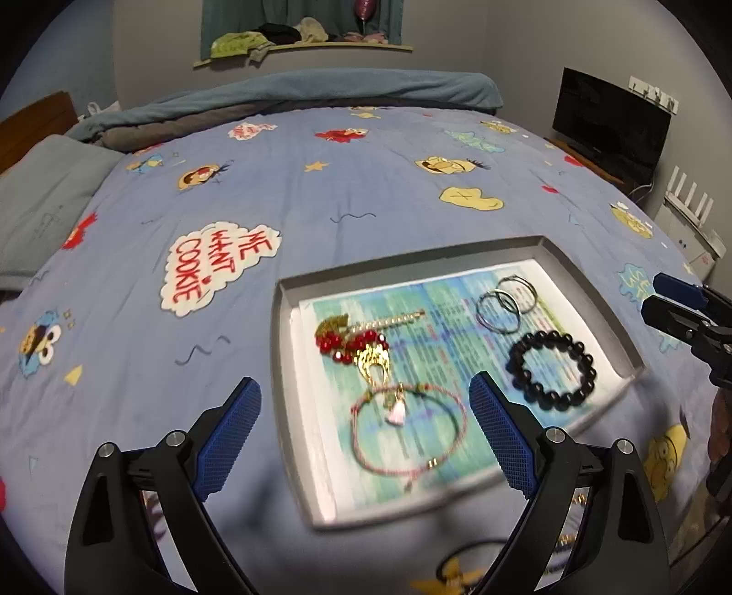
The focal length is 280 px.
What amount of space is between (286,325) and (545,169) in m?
0.673

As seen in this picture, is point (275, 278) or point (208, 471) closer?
point (208, 471)

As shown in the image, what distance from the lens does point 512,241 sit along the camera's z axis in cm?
26.9

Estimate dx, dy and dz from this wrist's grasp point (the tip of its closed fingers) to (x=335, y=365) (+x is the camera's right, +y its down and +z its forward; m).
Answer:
(-0.023, 0.013, 0.081)

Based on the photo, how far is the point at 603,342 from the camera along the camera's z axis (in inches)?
8.03

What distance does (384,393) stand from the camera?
19.5 centimetres

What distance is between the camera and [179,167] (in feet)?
1.625

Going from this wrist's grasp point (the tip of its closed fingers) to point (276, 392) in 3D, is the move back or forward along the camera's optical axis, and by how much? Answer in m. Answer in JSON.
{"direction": "forward", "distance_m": 0.035}

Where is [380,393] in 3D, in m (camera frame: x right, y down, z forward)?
(0.011, 0.065, 0.195)

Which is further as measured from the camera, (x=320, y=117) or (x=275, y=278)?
(x=320, y=117)

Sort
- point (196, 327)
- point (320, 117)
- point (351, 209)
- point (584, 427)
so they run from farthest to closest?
point (320, 117) > point (351, 209) > point (196, 327) > point (584, 427)

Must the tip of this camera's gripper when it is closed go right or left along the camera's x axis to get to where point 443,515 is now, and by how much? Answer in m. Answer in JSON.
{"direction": "right", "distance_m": 0.049}

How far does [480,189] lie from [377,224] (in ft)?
0.694

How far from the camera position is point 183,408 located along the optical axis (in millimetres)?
179

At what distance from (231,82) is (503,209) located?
208.1 centimetres

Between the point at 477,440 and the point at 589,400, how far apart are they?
0.113m

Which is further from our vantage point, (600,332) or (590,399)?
(600,332)

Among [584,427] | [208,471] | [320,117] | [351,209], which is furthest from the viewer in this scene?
[320,117]

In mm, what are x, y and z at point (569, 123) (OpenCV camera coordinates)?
(1159, -1018, 1037)

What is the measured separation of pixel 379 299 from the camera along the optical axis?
0.836 ft

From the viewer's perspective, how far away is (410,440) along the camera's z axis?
0.171m

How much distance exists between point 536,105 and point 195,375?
84.08 inches

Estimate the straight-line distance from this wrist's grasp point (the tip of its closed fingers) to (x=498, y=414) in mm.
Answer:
65

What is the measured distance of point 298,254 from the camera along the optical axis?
29.7 cm

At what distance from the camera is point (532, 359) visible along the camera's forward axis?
20.8 cm

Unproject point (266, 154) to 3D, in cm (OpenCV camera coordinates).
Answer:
(-20.8, -31.1, 51.1)

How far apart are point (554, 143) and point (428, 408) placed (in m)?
1.624
